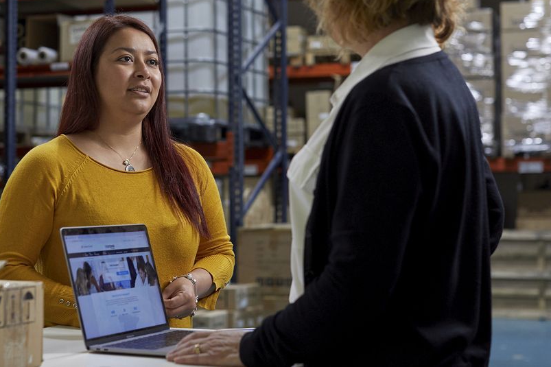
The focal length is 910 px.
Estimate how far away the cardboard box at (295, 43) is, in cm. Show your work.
Edge pixels: (296, 25), (296, 56)
Physical span ≈ 33.0 cm
Span in the image = 56 − 25 = 31 px
Distance from the camera = focal length × physical span / span in the image = 910 × 33.0 / 31 = 968.7 cm
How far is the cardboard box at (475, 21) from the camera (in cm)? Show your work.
Edge pixels: (462, 21), (493, 21)
Physical span ≈ 29.8 cm
Span in the image = 493 − 462 = 31 px
Distance from the camera = focal length × physical span / span in the image = 910 × 29.8 / 31 = 874.8 cm
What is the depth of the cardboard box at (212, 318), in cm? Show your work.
Edge pixels: (191, 319), (229, 319)
Physical span ≈ 21.6 cm
Span in the image = 229 − 191 = 38 px
Distance from the camera = focal length × physical span / span in the image = 910 × 21.6 / 38 = 517.3 cm
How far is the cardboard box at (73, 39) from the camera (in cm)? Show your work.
Edge pixels: (68, 17), (68, 62)
Physical span ≈ 33.8 cm
Span in the image = 62 − 17 = 45 px
Distance from the camera = focal length × physical span / span in the image = 910 × 33.8 / 45 = 683.5 cm
